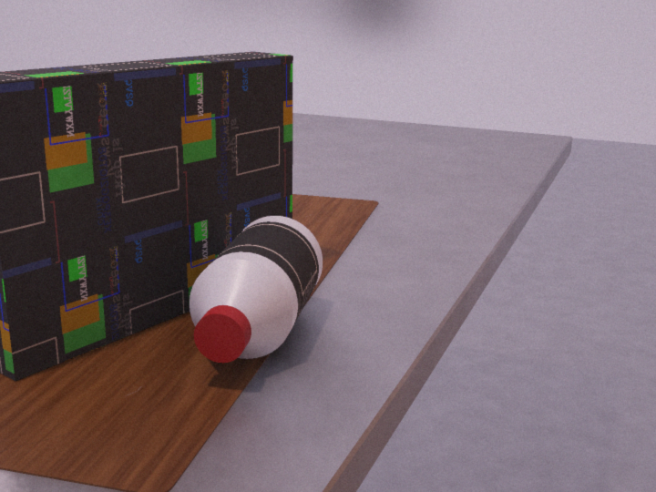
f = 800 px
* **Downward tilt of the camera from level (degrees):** 18°
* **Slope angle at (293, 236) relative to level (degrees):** 33°
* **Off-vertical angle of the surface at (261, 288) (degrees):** 39°
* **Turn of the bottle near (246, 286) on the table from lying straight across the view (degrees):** 80°
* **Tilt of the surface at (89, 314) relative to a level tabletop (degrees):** 90°
